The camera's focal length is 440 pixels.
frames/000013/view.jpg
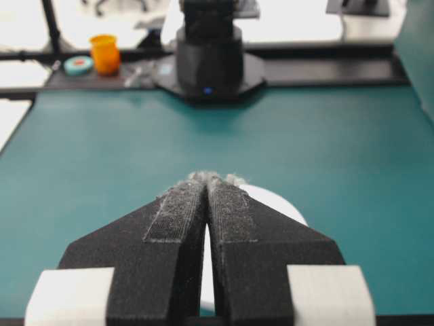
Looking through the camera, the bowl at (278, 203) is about 446 mm away.
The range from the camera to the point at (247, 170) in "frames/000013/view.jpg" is 589 mm.
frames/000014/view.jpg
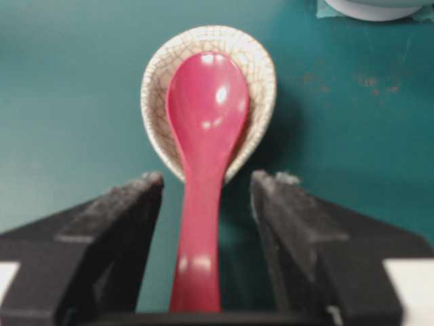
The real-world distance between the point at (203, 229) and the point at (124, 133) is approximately 92 mm.
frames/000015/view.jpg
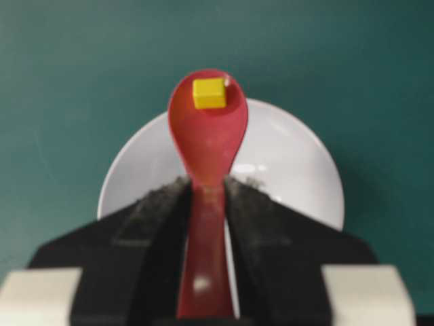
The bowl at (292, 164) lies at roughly 285 mm from the camera.
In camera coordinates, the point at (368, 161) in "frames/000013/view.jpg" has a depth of 605 mm.
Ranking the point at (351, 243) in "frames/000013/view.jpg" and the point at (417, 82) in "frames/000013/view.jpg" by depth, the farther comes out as the point at (417, 82) in "frames/000013/view.jpg".
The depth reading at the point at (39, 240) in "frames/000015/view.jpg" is 335 mm.
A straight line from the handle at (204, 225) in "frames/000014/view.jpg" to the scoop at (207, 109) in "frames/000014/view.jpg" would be 69 mm long.
